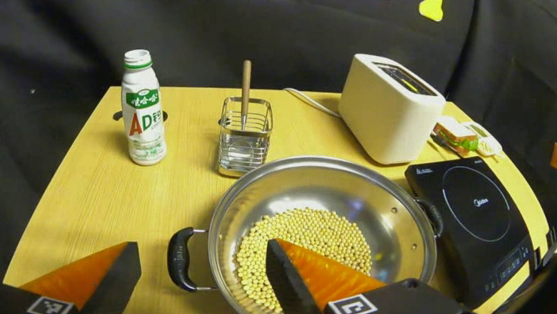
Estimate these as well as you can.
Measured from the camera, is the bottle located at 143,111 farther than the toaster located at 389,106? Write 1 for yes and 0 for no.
0
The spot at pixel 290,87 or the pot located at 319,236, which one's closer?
The pot located at 319,236, it seems.
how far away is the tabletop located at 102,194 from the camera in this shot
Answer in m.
Roughly 0.319 metres from the viewpoint.
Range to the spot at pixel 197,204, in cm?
It's about 35.7 centimetres away.
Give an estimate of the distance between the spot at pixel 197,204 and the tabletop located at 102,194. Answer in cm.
approx 13.8 centimetres
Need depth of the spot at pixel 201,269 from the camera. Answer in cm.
Around 28.1 centimetres.
